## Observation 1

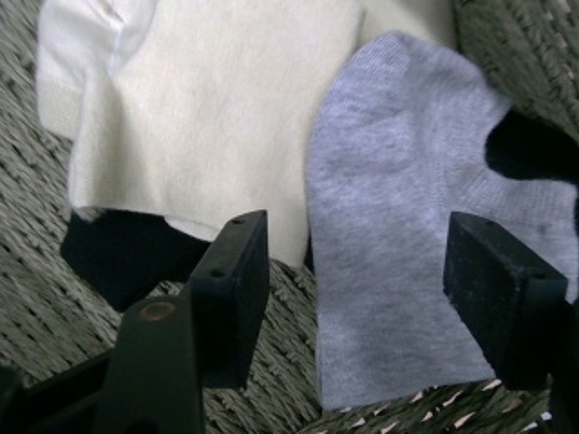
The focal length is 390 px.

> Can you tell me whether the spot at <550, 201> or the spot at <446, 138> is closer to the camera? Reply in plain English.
The spot at <550, 201> is the nearer one.
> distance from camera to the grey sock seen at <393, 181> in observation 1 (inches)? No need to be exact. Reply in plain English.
It's 5 inches away.
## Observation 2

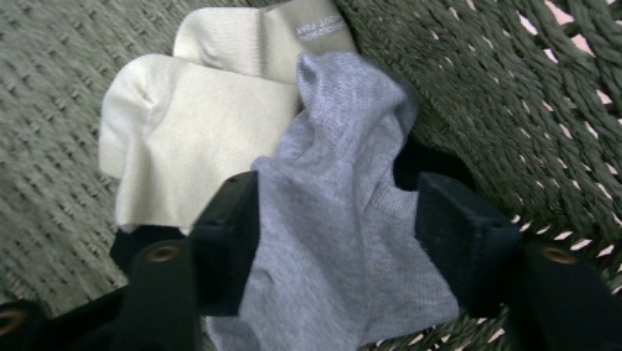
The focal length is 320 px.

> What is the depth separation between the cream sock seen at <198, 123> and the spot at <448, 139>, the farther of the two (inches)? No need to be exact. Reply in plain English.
The spot at <448, 139> is farther by 1 inch.
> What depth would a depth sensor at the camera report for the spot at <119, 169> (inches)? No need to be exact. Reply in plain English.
6 inches or so.
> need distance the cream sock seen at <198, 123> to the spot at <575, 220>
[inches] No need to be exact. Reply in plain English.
Straight line: 7 inches.
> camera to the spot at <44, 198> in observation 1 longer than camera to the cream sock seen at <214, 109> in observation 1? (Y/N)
Y
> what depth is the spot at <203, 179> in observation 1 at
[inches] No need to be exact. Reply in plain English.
About 5 inches from the camera.
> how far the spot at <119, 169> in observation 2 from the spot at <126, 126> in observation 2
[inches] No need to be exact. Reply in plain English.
Around 1 inch, point to point.
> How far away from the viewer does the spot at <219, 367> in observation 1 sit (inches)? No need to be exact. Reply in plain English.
The depth is 3 inches.
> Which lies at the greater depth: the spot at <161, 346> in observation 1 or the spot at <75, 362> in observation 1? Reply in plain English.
The spot at <75, 362> in observation 1 is further.
